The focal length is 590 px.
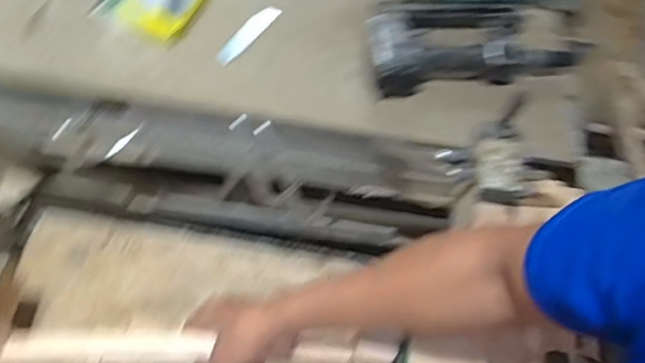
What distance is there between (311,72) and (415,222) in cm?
43.0

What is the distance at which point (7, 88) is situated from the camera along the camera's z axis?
0.787 m

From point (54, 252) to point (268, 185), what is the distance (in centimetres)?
45.0

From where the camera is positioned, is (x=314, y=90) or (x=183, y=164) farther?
(x=183, y=164)

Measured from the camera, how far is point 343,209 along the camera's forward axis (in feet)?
3.640

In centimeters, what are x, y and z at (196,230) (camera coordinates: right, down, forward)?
(-24.4, 9.4, 111.6)

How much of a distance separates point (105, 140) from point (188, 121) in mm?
152

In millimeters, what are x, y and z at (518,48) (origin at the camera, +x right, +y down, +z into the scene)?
(257, -176, 802)

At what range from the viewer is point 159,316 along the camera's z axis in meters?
1.051

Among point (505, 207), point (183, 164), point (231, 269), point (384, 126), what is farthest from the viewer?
point (231, 269)

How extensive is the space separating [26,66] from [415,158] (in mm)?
528

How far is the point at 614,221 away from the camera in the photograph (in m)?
0.345

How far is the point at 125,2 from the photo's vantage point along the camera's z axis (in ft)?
2.745

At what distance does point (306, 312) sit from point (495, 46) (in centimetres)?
44.8

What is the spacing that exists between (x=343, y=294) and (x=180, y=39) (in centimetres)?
44.7

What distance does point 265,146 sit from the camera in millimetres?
823

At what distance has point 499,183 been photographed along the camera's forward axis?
699 mm

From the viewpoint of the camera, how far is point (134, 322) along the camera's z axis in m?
1.046

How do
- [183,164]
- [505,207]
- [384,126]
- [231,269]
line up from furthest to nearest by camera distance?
[231,269]
[183,164]
[384,126]
[505,207]

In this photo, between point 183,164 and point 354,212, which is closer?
point 183,164

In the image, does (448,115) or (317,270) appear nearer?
(448,115)

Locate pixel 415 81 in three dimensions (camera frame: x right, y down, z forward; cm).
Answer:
(12.6, -13.7, 81.5)

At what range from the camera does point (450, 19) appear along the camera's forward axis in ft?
2.814
